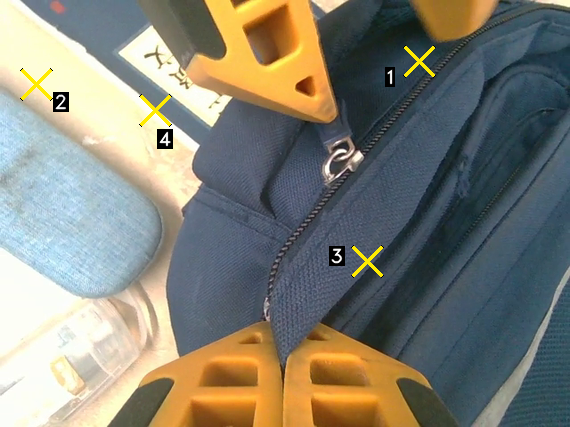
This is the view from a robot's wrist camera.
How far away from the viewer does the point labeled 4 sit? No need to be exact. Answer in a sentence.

It's about 0.20 m away.

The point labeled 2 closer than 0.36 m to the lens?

Yes.

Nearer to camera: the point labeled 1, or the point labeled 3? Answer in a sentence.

The point labeled 3 sits closer.

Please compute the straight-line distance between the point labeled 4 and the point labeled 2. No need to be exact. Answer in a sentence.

It comes to 0.08 m.

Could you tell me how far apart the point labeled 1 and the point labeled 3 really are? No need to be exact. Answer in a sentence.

They're about 0.07 m apart.

